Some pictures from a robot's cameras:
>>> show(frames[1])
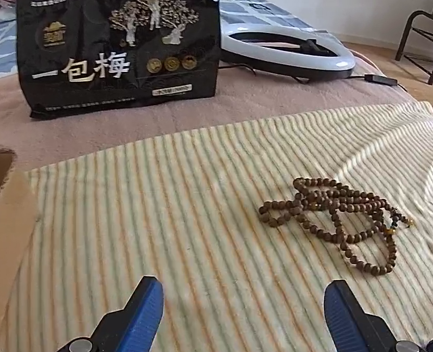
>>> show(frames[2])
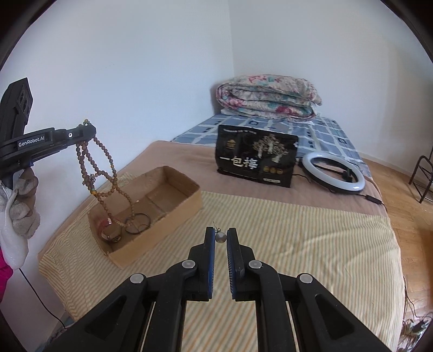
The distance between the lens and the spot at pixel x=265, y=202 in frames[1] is 25.2 cm.
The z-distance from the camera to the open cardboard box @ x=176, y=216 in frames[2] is 33.9 cm.
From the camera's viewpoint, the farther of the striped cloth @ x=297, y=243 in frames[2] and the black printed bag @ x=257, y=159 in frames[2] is the black printed bag.
